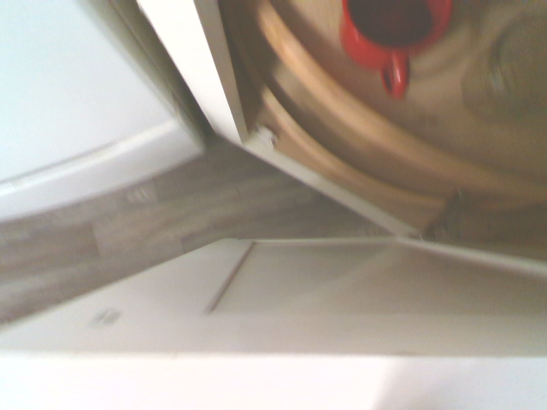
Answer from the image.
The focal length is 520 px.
How far is pixel <488, 29> from where the picture was taken? Reply in plain English.
=> I'd say 44.8 centimetres.
What is the depth value of the curved wooden shelf at <360, 116>? Reply in plain English.
=> Roughly 47.2 centimetres.
What's the distance from my viewpoint to pixel <302, 222>? Reply in plain English.
=> Pixel <302, 222> sits about 94.4 centimetres away.
please estimate depth for pixel <118, 65>
Reply in plain English.
=> 43.0 centimetres, roughly.
Estimate the distance from the camera to the red mug at <396, 29>. Reply in plain English.
=> Estimated at 45.4 centimetres.
Which of pixel <540, 47> and pixel <293, 215> is at the greater distance from the camera? Reply in plain English.
=> I think pixel <293, 215>.
Tell me if pixel <348, 189> is nearer to the camera than 100 centimetres. Return a boolean.
=> true
